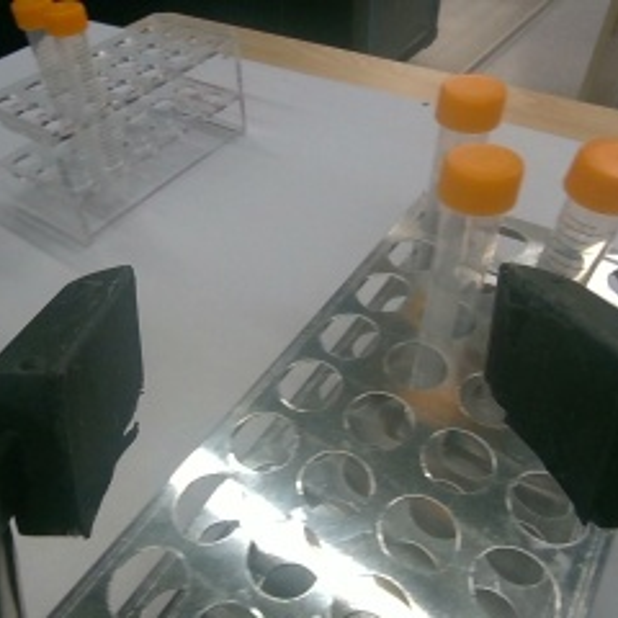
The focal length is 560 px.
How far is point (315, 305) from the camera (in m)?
0.294
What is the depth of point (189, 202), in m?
0.364
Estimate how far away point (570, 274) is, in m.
0.171
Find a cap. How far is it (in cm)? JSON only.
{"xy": [469, 93], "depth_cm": 17.5}
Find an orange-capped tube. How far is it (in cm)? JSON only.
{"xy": [614, 173], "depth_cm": 14.2}
